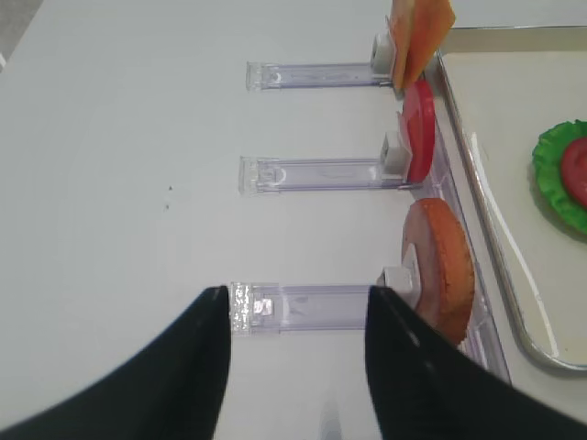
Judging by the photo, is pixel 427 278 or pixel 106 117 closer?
pixel 427 278

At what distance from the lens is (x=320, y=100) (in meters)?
0.458

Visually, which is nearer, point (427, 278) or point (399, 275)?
point (427, 278)

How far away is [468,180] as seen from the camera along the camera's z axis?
390 mm

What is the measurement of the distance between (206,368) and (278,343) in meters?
0.229

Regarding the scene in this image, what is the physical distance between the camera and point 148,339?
0.319m

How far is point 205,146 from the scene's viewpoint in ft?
1.402

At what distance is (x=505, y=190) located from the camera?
0.385 m

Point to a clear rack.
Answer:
(303, 309)

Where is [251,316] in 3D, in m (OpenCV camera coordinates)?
(-0.031, 0.085, 0.326)

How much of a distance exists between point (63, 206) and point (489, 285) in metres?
0.353

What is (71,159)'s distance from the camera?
0.423 metres

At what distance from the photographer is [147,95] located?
1.550 ft

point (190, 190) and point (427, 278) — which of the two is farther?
point (190, 190)

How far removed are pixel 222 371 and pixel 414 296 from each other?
196 millimetres

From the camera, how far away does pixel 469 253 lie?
249 mm

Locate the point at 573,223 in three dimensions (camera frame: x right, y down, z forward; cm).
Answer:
(21.5, 1.8, 35.0)

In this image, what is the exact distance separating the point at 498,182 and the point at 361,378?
20.7 cm
